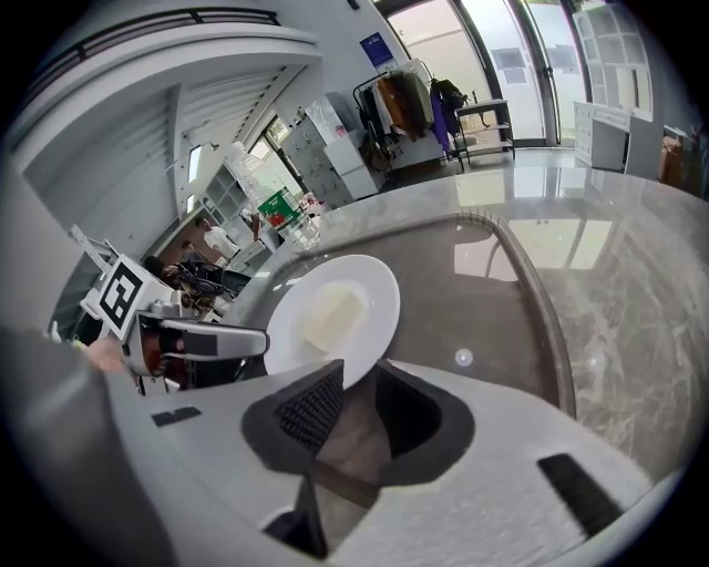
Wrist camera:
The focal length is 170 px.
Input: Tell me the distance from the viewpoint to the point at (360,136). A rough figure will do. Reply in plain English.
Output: That's 2.0 m.
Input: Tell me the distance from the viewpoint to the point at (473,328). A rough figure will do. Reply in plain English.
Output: That's 0.1 m.
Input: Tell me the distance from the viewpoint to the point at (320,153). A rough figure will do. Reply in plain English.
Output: That's 2.4 m.
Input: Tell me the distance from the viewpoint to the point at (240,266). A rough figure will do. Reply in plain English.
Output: That's 2.2 m.
